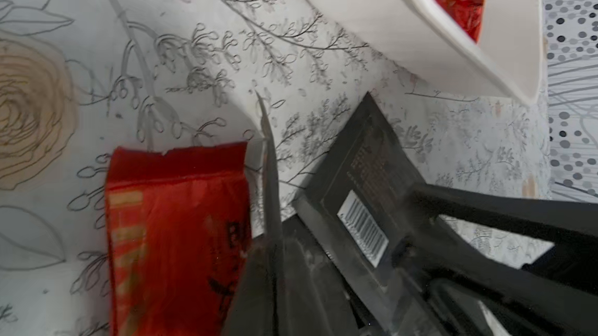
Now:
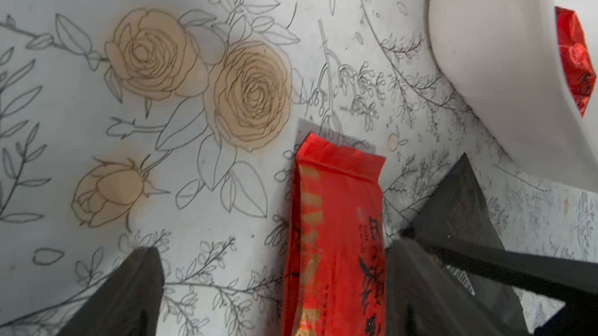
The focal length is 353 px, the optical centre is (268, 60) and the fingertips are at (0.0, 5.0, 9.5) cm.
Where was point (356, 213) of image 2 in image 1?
[205, 225]
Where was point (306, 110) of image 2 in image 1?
[108, 108]
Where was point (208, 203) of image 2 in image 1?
out of view
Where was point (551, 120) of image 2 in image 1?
[437, 41]
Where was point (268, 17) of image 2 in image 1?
out of view
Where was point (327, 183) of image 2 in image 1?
[154, 202]
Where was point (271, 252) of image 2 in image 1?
[85, 298]
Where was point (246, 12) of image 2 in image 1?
out of view
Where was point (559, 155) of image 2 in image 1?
[462, 73]
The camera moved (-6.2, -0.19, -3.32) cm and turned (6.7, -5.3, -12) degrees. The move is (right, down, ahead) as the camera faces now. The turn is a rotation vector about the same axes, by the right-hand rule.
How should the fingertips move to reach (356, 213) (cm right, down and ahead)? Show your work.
Same point in image 1: (205, 225)
Lens distortion: small
With the camera's turn undone = (205, 225) rotated by (-6.7, 5.3, 12) degrees = (197, 260)
Disparity in x = 197 - 356 = -159 px
Pixels from centre = 197 - 268 = -71 px
Depth = (focal length · move right - pixels from centre · move ahead) / disparity = (353 · (-6.2) - (-71) · (-3.32)) / (-159) = (-2188.6 - 235.72) / (-159) = -2424.32 / (-159) = 15.2 cm
Right of the camera ≈ 3.8 cm
Down from the camera ≈ 6.2 cm
From the fingertips = (right, down, depth) - fingertips = (3.8, 6.2, 15.2) - (0.0, 5.0, 9.5) = (3.8, 1.2, 5.7) cm
Is that point where the fingertips would close? no
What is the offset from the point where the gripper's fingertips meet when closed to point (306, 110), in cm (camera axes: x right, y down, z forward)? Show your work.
Same point in image 1: (108, 108)
Lens distortion: small
With the camera's turn undone = (108, 108) rotated by (-6.7, 5.3, 12) degrees = (133, 117)
Disparity in x = 133 - 306 = -173 px
Pixels from centre = 133 - 268 = -135 px
Depth = (focal length · move right - pixels from centre · move ahead) / disparity = (353 · (-6.2) - (-135) · (-3.32)) / (-173) = (-2188.6 - 448.2) / (-173) = -2636.8 / (-173) = 15.2 cm
Right of the camera = (x - centre x) · depth / focal length = (306 - 268) · 15.2 / 353 = 1.6 cm
Down from the camera = (y - centre y) · depth / focal length = (110 - 60) · 15.2 / 353 = 2.2 cm
From the fingertips = (right, down, depth) - fingertips = (1.6, 2.2, 15.2) - (0.0, 5.0, 9.5) = (1.6, -2.8, 5.7) cm
Is that point where the fingertips would close? no
